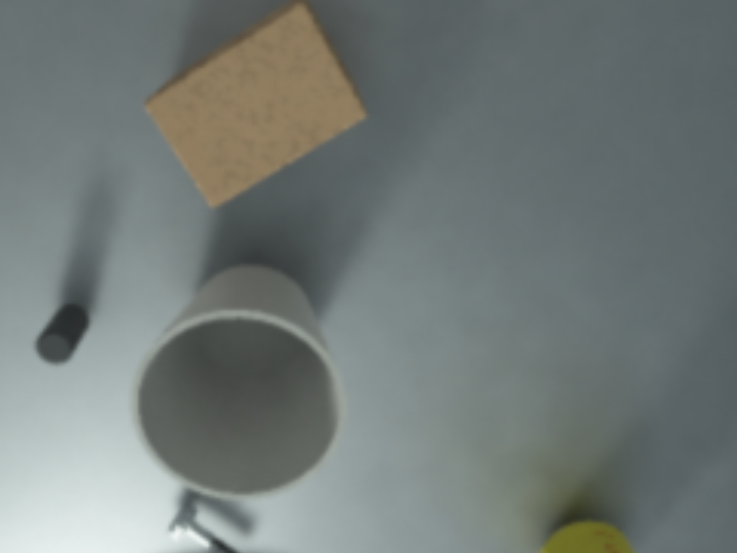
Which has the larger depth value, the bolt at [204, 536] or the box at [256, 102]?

The bolt

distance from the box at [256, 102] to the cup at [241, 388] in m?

0.17 meters

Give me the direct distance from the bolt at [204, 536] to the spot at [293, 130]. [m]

0.25 meters

